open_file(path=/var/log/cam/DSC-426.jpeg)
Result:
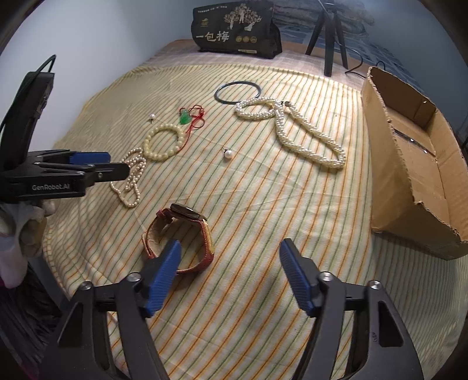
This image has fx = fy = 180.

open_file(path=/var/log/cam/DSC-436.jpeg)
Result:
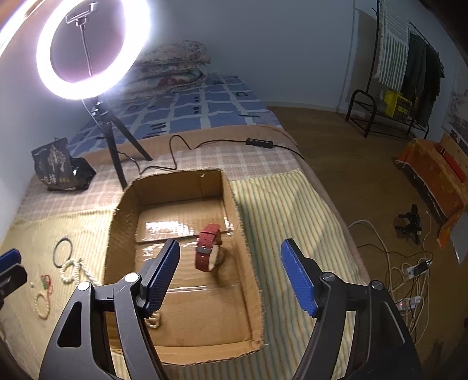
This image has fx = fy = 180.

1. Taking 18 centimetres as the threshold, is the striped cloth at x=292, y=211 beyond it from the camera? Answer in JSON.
{"answer": true}
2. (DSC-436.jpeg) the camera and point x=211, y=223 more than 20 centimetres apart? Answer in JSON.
{"answer": true}
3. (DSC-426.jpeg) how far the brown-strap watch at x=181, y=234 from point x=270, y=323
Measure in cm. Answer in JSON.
{"answer_cm": 10.6}
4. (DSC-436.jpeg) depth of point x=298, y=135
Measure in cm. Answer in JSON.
{"answer_cm": 118.1}
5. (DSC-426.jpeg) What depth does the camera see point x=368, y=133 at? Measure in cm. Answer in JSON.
{"answer_cm": 17.4}
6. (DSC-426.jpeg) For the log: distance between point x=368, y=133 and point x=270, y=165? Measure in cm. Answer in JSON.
{"answer_cm": 15.0}
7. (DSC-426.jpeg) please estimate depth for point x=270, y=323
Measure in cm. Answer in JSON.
{"answer_cm": 10.7}
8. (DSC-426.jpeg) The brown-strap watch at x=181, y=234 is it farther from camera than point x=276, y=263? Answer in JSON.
{"answer": true}
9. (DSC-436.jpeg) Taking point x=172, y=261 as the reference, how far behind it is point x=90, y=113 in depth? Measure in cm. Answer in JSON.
{"answer_cm": 16.5}
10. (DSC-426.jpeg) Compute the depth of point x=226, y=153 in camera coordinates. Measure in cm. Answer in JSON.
{"answer_cm": 17.8}
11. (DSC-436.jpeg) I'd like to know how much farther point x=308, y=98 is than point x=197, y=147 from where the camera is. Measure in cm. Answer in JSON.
{"answer_cm": 106.6}
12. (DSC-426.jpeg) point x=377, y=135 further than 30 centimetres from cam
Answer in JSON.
{"answer": false}
